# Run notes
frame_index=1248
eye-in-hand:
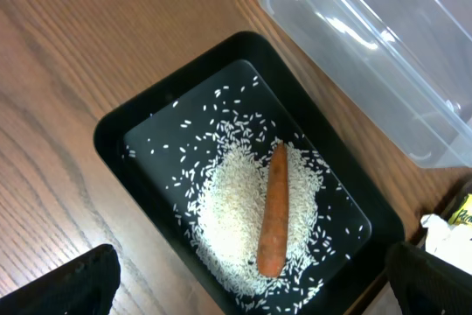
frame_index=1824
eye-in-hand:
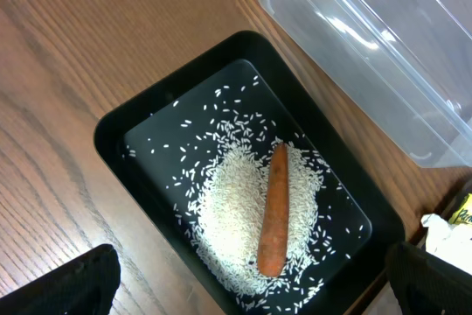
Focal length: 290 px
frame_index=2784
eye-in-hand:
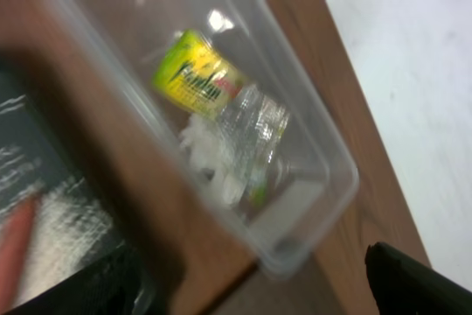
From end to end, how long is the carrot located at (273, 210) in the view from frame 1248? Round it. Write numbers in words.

Thirteen centimetres

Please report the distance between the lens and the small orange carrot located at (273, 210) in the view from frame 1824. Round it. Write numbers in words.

Twenty-seven centimetres

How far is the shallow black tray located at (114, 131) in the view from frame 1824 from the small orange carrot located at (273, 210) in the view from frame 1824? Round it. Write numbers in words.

Sixteen centimetres

